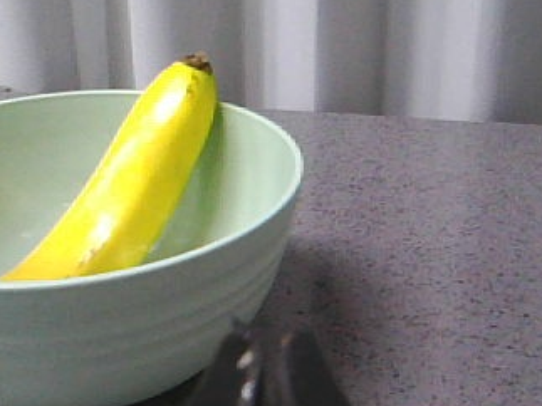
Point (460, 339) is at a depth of 15.6 inches.
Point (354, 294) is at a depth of 17.0 inches.
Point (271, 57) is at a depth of 27.7 inches.
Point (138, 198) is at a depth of 14.9 inches.
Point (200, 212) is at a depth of 16.8 inches.
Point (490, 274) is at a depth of 17.7 inches.
